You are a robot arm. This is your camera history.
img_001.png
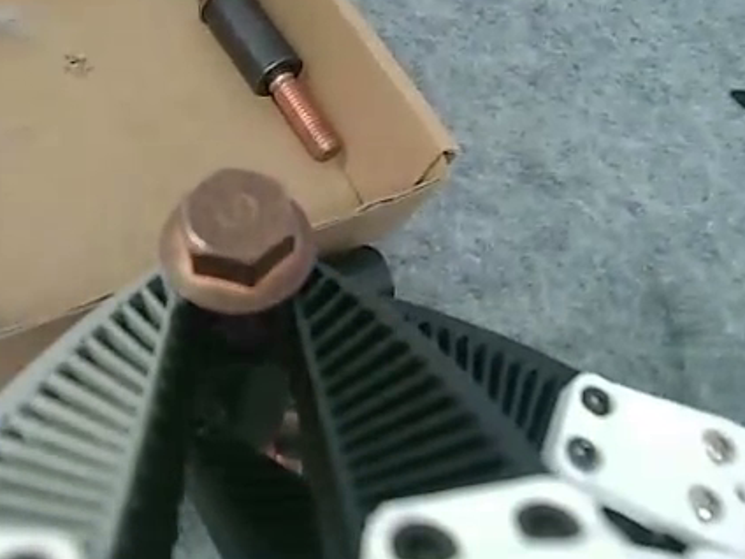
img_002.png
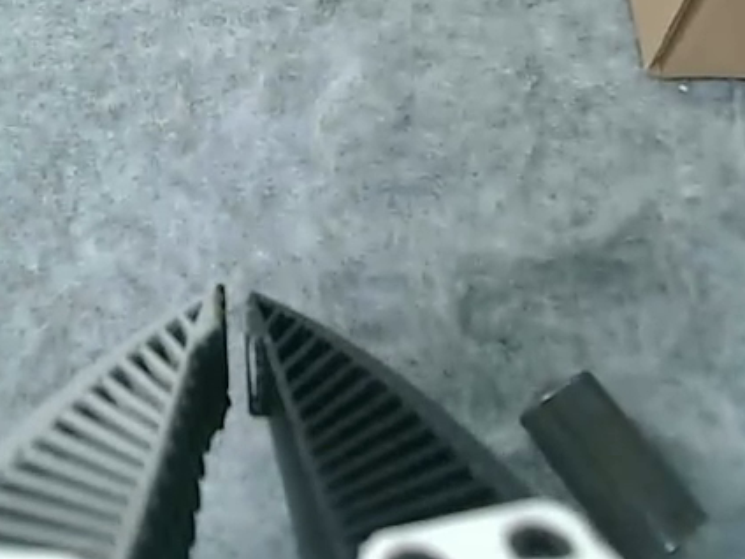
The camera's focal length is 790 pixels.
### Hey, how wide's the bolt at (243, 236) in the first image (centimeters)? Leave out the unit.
2.1

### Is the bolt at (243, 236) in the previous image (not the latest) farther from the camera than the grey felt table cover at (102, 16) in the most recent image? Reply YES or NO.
NO

